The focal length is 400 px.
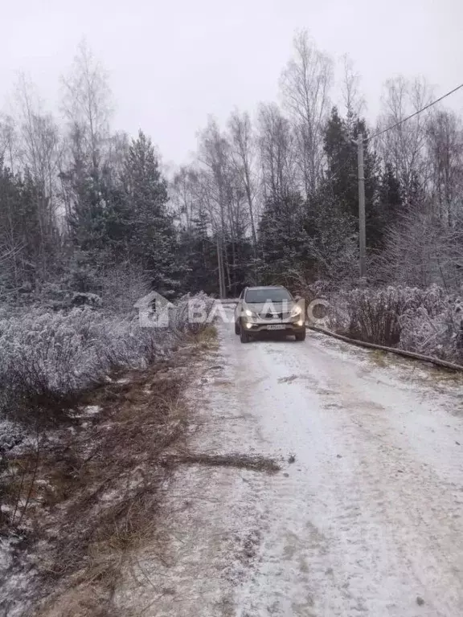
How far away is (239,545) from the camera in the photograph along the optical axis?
268cm

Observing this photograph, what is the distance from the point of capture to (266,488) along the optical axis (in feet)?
11.2

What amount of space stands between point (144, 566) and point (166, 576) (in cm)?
19

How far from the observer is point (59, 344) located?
22.4 feet

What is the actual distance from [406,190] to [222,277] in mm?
18678

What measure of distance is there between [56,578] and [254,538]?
4.21 ft

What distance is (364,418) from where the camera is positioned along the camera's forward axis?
4.95 meters

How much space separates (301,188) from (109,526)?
31257 mm

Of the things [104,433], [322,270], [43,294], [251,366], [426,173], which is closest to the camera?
[104,433]

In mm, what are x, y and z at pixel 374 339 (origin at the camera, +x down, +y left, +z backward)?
(813, -3767, -10430)

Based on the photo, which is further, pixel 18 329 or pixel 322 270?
pixel 322 270

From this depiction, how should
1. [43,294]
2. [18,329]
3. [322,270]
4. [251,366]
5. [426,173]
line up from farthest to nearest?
[426,173] → [322,270] → [43,294] → [251,366] → [18,329]

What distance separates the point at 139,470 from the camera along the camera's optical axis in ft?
12.8

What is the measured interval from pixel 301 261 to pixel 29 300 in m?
15.6

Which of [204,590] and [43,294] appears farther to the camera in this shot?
[43,294]

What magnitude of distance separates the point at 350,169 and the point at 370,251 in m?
7.52

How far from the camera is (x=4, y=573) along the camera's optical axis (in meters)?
2.58

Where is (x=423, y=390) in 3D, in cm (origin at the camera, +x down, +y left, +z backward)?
(125, -290, -602)

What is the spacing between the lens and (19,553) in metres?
2.76

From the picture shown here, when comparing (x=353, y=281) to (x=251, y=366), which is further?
(x=353, y=281)

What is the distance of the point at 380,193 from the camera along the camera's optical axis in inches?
1176

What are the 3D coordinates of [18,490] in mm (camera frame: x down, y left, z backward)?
(1625, 1897, -3545)

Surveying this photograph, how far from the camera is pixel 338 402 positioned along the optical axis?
564 centimetres
